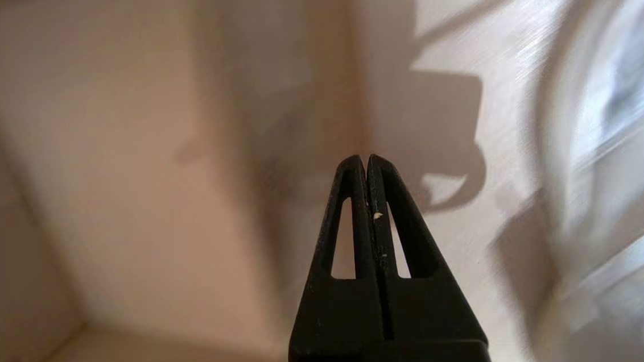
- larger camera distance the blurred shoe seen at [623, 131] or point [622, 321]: Point [622, 321]
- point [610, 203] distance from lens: 0.168 m
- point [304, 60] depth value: 0.179 m
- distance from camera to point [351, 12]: 0.164 m
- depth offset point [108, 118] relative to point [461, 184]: 0.042 m
